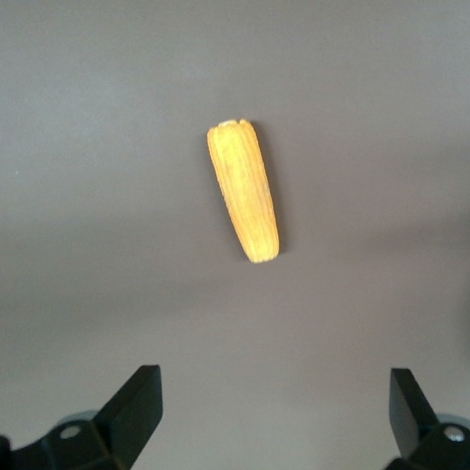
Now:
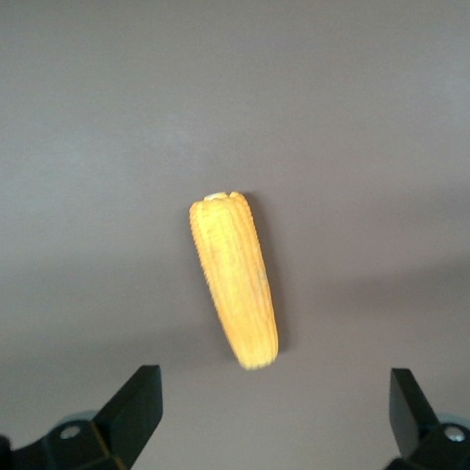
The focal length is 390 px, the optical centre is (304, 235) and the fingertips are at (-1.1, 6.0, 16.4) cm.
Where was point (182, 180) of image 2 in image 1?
[199, 110]
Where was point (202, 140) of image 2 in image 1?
[215, 75]
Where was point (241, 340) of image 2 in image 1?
[250, 239]
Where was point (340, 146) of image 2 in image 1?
[330, 82]
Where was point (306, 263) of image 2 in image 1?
[302, 180]
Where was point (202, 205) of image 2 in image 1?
[217, 130]
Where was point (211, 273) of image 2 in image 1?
[226, 185]
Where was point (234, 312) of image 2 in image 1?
[244, 217]
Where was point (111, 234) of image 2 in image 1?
[142, 156]
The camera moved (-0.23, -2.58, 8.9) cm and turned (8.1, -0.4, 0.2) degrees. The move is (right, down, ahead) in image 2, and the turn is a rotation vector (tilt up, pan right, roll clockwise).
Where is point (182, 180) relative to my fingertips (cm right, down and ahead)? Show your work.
Match in image 1: (199, 110)
Lens distortion: small
With the camera's turn undone = (199, 110) rotated by (-8.1, 0.4, -0.2) degrees = (205, 169)
Parallax in x = 205 - 182 = 23 px
Pixels from centre = 205 - 304 = -99 px
Depth = (focal length * move right - pixels from centre * move ahead) / parallax = (390 * (-0.23) - (-99) * 8.9) / 23 = (-89.7 - (-881.1)) / 23 = 791.4 / 23 = 34.4 cm
Right of the camera = (x - centre x) * depth / focal length = (182 - 304) * 34.4 / 390 = -10.8 cm
Down from the camera = (y - centre y) * depth / focal length = (180 - 235) * 34.4 / 390 = -4.9 cm
From the fingertips = (right, down, depth) - fingertips = (-10.8, -4.9, 34.4) - (-1.1, 6.0, 16.4) = (-9.7, -10.9, 18.0) cm
Would the fingertips close on that exact spot? no
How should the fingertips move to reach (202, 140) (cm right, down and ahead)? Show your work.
Match in image 1: (215, 75)
Lens distortion: small
With the camera's turn undone = (215, 75) rotated by (-8.1, 0.4, -0.2) degrees = (221, 137)
Parallax in x = 221 - 202 = 19 px
Pixels from centre = 221 - 304 = -83 px
Depth = (focal length * move right - pixels from centre * move ahead) / parallax = (390 * (-0.23) - (-83) * 8.9) / 19 = (-89.7 - (-738.7)) / 19 = 649 / 19 = 34.2 cm
Right of the camera = (x - centre x) * depth / focal length = (202 - 304) * 34.2 / 390 = -8.9 cm
Down from the camera = (y - centre y) * depth / focal length = (140 - 235) * 34.2 / 390 = -8.3 cm
From the fingertips = (right, down, depth) - fingertips = (-8.9, -8.3, 34.2) - (-1.1, 6.0, 16.4) = (-7.8, -14.3, 17.8) cm
Would the fingertips close on that exact spot? no
